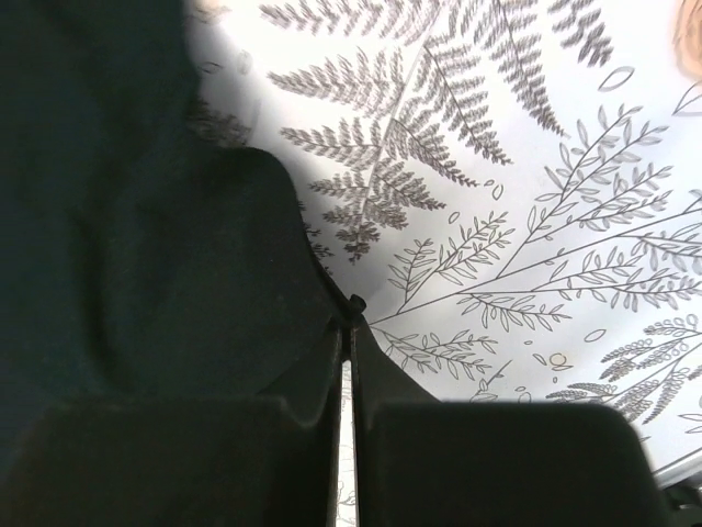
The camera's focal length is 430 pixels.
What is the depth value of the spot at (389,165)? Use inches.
5.8
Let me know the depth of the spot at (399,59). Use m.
0.134
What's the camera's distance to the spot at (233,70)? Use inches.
5.6
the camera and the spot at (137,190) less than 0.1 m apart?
no
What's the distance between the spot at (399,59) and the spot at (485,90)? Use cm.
2.8
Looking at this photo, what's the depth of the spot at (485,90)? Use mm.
134
